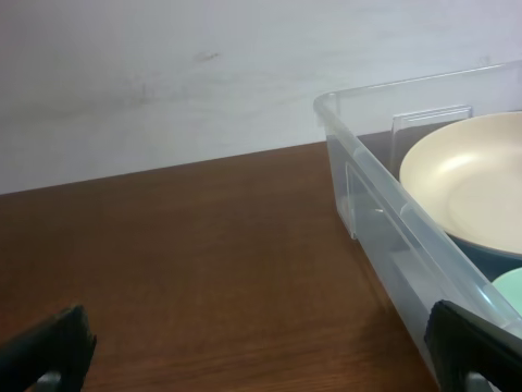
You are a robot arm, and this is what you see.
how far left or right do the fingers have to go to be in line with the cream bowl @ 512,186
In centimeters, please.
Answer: Estimate: 26.8 cm right.
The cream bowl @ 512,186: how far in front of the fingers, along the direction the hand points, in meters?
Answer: 0.272 m more.
